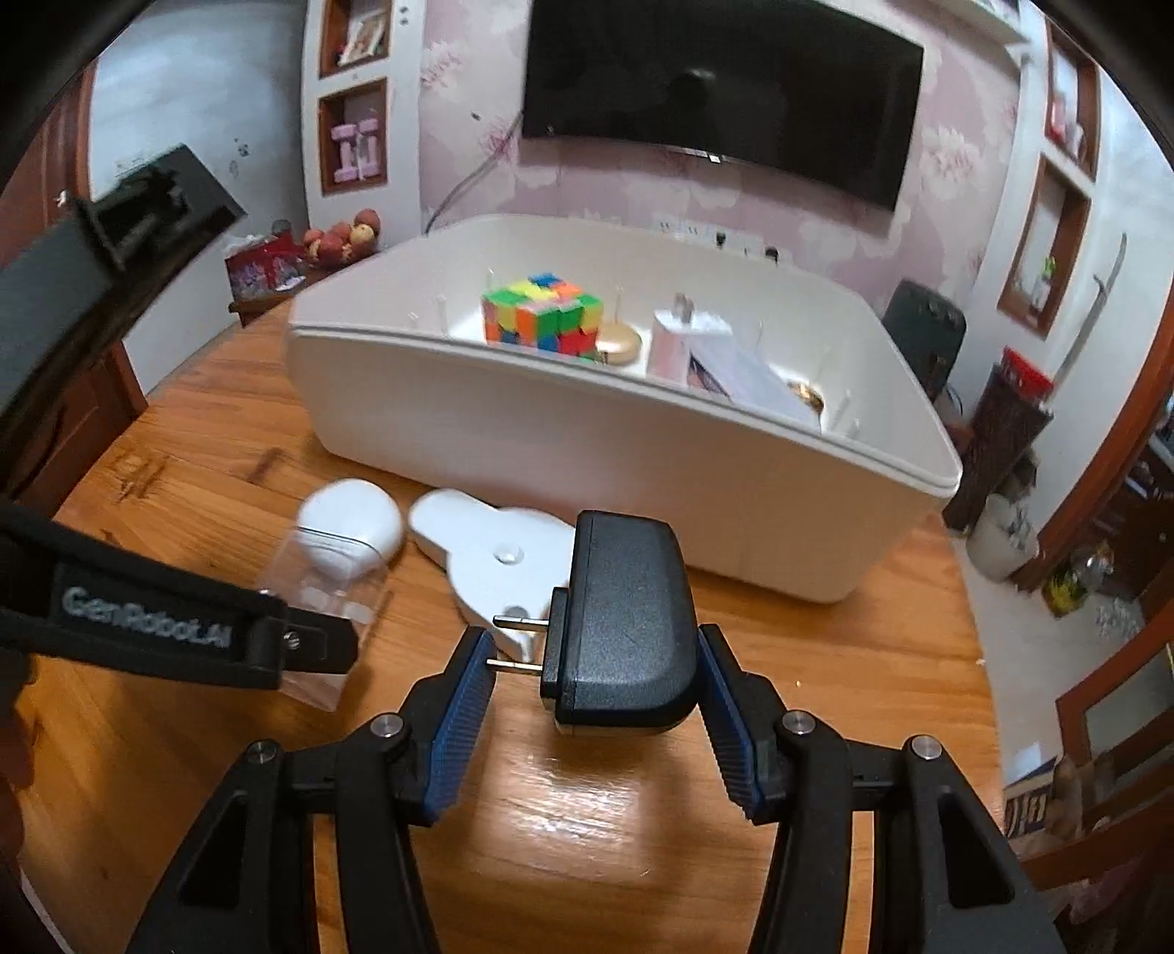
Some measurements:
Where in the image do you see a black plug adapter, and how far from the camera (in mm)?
x=628, y=624, 110 mm

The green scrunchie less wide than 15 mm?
not in view

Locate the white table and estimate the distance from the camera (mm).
not found

